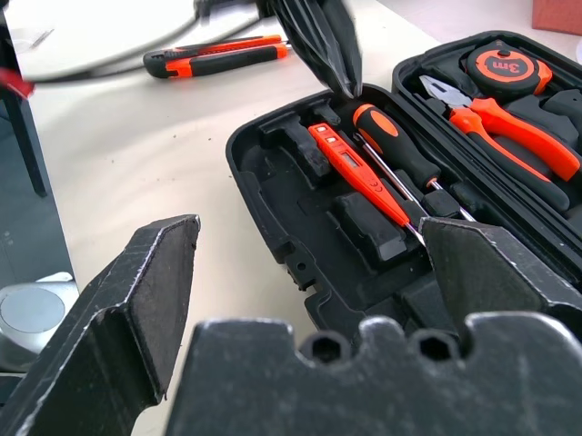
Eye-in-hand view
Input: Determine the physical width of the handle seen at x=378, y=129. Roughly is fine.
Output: 2cm
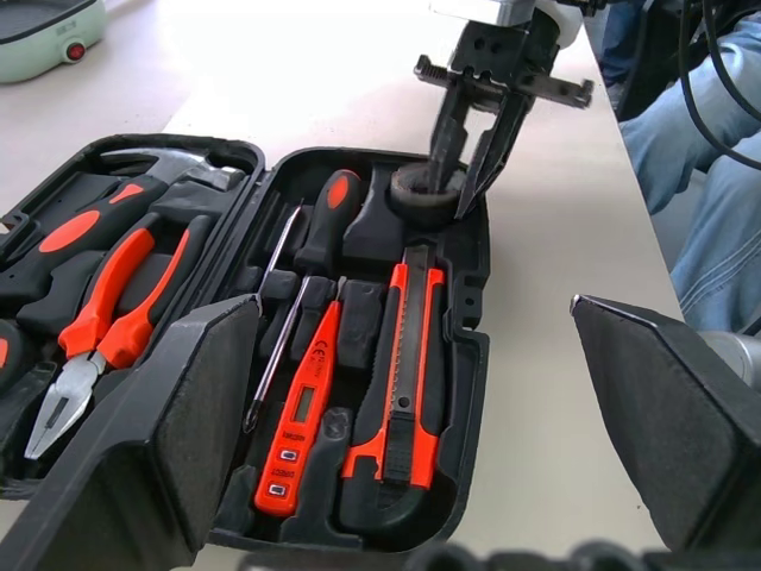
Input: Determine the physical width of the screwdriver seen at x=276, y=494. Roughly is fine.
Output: 2cm
